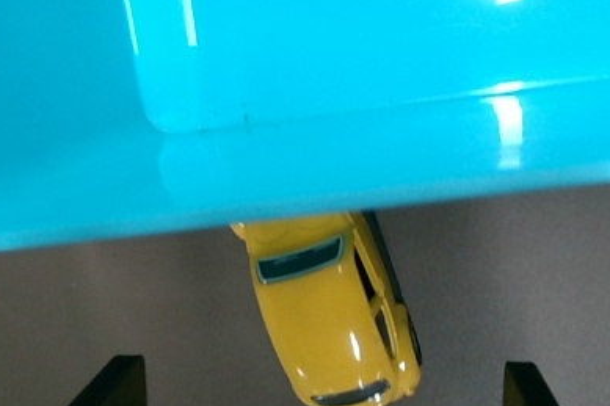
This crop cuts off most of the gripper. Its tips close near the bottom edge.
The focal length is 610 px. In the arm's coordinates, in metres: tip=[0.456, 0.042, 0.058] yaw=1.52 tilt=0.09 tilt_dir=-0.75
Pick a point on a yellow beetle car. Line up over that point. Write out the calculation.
Yellow beetle car: pixel (333, 308)
Going straight down, the gripper lands at: (338, 338)
Gap right in the image ≈ -0.002 m
Gap up in the image ≈ 0.010 m
Image right, in the arm's axes = (cos(yaw), sin(yaw)) = (cos(1.52), sin(1.52)) = (0.051, 0.999)
Image up, in the arm's axes = (-sin(yaw), cos(yaw)) = (-0.999, 0.051)
Move = gap right * image right + gap up * image up = -0.002 * (0.051, 0.999) + 0.010 * (-0.999, 0.051) = (-0.010, -0.001) m
Target = tip + move = (0.456, 0.042) + (-0.010, -0.001) = (0.446, 0.041) m
Distance to move = sqrt((-0.010)^2 + (-0.001)^2) = 0.010 m
Lined up before moving (within 0.02 m)? 0.010 < 0.02, so yes
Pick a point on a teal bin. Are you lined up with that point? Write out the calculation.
Teal bin: pixel (159, 5)
Going straight down, the gripper lands at: (338, 338)
Gap right in the image ≈ -0.064 m
Gap up in the image ≈ 0.110 m
Image right, in the arm's axes = (cos(yaw), sin(yaw)) = (cos(1.52), sin(1.52)) = (0.051, 0.999)
Image up, in the arm's axes = (-sin(yaw), cos(yaw)) = (-0.999, 0.051)
Move = gap right * image right + gap up * image up = -0.064 * (0.051, 0.999) + 0.110 * (-0.999, 0.051) = (-0.113, -0.058) m
Target = tip + move = (0.456, 0.042) + (-0.113, -0.058) = (0.343, -0.016) m
Distance to move = sqrt((-0.113)^2 + (-0.058)^2) = 0.127 m
Lined up (within 0.02 m)? 0.127 >= 0.02, so no
